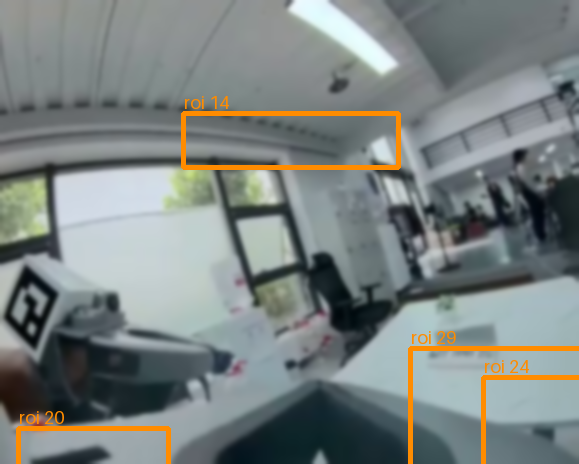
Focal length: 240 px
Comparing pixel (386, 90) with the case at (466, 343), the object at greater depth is pixel (386, 90).
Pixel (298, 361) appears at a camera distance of seven feet.
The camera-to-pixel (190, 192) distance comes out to nine feet.
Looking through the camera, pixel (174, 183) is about eight feet away.
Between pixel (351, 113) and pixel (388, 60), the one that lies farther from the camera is pixel (351, 113).
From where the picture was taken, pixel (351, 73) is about eight feet away.
